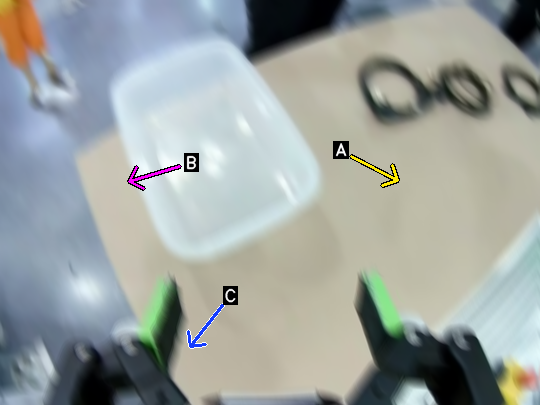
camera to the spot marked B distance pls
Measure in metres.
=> roughly 0.514 m
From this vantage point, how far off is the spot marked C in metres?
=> roughly 0.419 m
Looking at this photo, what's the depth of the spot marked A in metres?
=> roughly 0.517 m
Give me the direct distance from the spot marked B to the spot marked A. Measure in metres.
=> roughly 0.458 m
